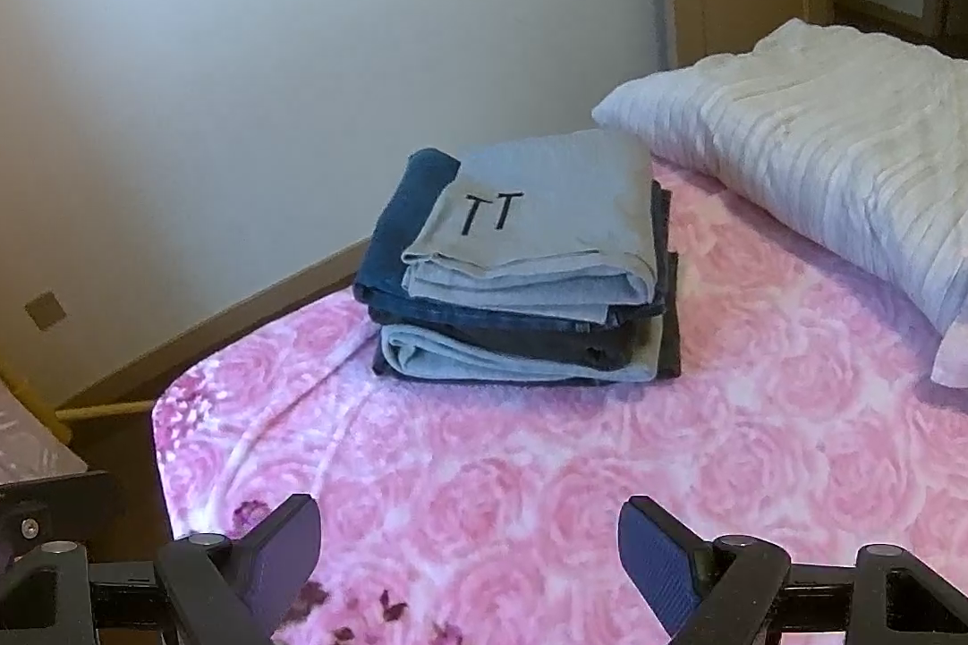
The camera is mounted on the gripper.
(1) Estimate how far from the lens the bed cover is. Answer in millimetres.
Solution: 523
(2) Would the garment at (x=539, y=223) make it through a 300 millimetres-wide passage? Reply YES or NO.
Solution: YES.
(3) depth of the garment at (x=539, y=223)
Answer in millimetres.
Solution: 590
